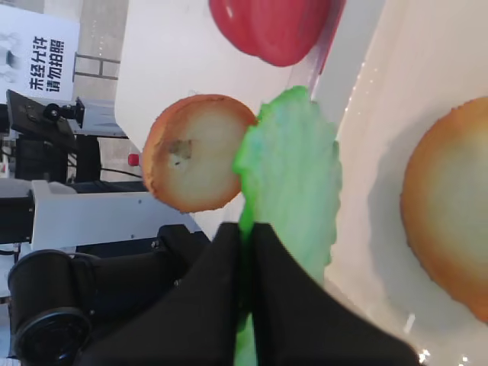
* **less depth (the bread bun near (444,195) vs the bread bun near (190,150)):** The bread bun near (444,195).
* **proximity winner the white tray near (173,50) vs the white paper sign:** The white tray.
